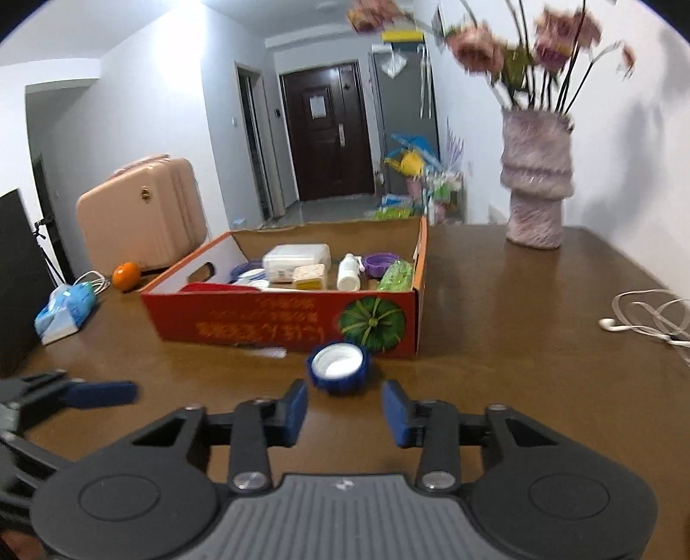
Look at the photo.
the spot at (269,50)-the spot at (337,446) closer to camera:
The spot at (337,446).
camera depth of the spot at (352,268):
42.0 cm.
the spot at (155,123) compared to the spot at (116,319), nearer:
The spot at (116,319).
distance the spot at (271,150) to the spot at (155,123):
174.9 cm.
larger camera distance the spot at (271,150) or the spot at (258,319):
The spot at (271,150).
